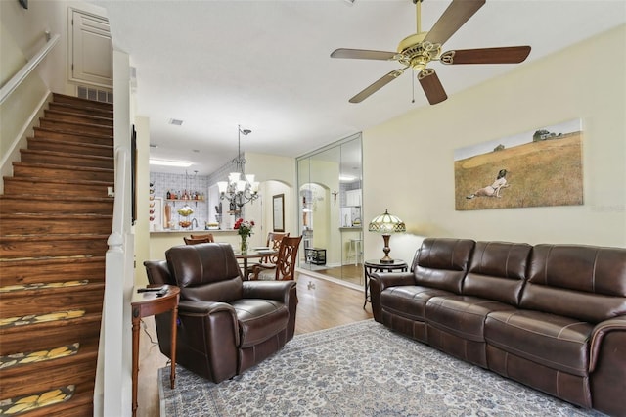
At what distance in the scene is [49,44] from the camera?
2965mm

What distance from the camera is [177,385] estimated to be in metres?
2.28

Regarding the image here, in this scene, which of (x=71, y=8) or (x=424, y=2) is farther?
(x=71, y=8)

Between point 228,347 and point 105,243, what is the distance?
1.41 metres

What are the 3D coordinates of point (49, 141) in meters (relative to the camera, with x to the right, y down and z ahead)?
(-2.81, -0.72, 3.18)

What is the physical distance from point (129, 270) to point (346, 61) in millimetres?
2755

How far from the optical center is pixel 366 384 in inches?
90.1

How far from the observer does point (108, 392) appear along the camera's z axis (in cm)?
160

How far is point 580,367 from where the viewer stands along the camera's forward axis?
6.16 feet

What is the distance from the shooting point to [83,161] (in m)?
3.22

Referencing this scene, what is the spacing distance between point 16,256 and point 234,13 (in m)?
2.53

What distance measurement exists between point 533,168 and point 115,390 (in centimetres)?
393

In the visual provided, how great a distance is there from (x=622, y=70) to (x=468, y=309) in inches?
95.6

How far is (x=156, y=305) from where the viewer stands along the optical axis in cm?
205

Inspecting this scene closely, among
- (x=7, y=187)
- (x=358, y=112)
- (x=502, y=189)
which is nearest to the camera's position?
(x=7, y=187)

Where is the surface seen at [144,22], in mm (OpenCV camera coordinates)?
(-1365, -1507, 2408)

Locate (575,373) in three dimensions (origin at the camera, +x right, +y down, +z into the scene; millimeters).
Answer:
(1678, 1053, 1902)

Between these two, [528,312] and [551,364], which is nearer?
[551,364]

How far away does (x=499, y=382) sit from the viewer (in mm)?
2289

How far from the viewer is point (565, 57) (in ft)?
9.41

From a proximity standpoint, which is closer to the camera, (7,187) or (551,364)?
(551,364)

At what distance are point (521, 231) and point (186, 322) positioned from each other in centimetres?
344

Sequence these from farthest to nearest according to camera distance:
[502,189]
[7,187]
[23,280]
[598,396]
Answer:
[502,189] > [7,187] > [23,280] > [598,396]
